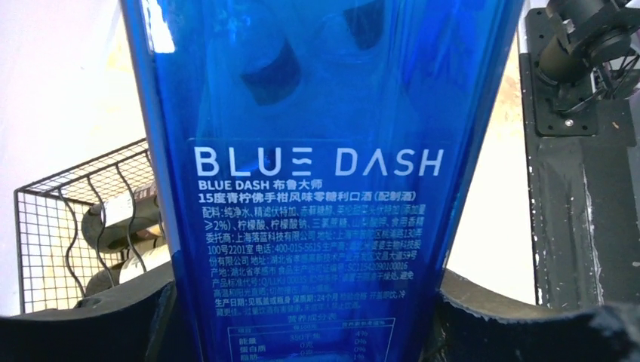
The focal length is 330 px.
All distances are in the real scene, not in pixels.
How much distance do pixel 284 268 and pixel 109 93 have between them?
659 mm

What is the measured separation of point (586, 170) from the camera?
1.334 feet

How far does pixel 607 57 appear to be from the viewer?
363mm

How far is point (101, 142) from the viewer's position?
551 millimetres

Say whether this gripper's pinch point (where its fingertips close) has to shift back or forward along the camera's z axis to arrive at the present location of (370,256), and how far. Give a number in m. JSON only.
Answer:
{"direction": "back", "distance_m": 0.077}

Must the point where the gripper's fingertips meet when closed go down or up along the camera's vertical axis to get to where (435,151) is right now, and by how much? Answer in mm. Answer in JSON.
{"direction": "up", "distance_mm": 30}

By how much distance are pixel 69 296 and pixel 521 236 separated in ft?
1.956

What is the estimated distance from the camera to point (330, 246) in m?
0.068

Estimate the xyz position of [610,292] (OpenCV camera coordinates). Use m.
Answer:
(0.327, 0.125, 0.367)

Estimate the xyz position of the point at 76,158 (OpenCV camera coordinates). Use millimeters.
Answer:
(-428, -43, 553)

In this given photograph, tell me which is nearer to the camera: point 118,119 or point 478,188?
point 478,188

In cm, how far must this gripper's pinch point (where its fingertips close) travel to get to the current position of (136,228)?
35.4

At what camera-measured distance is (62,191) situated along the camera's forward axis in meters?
0.415

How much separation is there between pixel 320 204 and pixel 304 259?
0.014 meters

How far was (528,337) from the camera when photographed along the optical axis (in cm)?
5.0

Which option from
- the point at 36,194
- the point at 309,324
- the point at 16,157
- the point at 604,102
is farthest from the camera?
the point at 16,157

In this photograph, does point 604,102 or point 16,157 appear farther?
point 16,157

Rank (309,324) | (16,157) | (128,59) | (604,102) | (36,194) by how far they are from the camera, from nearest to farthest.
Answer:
(309,324), (36,194), (604,102), (16,157), (128,59)

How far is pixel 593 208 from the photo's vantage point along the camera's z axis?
1.291 feet

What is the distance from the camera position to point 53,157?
544mm

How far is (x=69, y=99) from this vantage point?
565 millimetres

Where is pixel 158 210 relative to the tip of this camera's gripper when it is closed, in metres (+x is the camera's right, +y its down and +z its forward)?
(-0.204, 0.010, 0.262)

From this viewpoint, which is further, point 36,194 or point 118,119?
point 118,119

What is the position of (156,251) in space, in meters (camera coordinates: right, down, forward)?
(-0.208, 0.084, 0.399)

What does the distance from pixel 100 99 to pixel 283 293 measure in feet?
2.161

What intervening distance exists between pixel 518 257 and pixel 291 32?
442 millimetres

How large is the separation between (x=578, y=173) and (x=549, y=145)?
0.049 m
